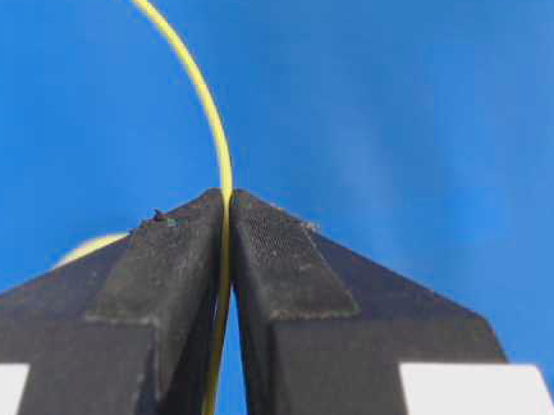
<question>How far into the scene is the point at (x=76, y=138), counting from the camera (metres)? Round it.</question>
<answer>around 0.27 m</answer>
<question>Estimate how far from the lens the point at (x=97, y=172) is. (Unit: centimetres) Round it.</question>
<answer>around 27 cm</answer>
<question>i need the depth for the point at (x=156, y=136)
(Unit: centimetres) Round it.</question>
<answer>around 27 cm</answer>
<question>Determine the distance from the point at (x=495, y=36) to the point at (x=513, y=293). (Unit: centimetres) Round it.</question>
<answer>around 9 cm</answer>
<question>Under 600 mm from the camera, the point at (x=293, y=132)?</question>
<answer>yes</answer>
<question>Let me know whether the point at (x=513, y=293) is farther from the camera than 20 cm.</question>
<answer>yes</answer>
